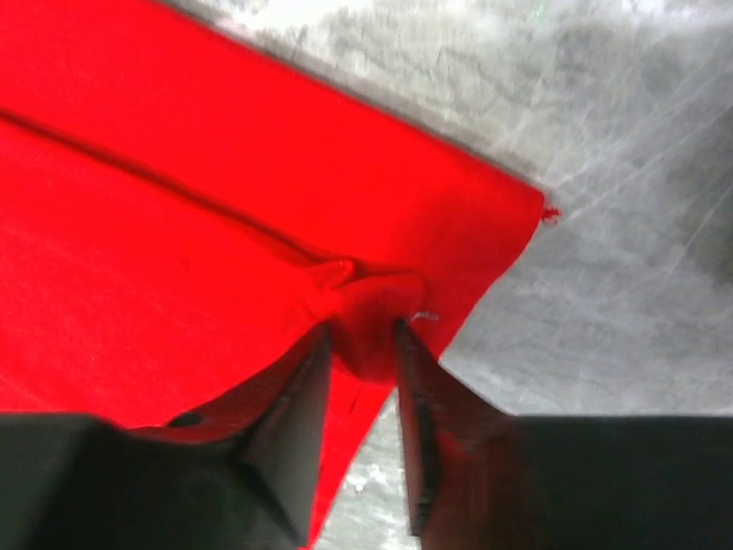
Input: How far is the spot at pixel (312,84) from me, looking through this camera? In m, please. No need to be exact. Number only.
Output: 0.11
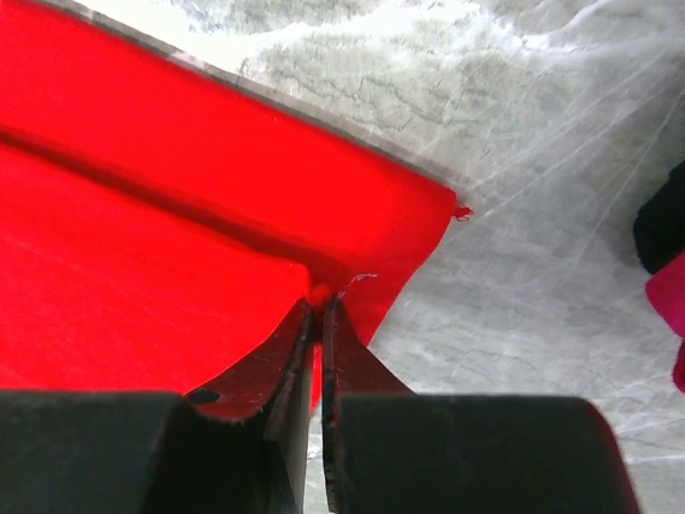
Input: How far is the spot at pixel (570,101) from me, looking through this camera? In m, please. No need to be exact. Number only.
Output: 0.12
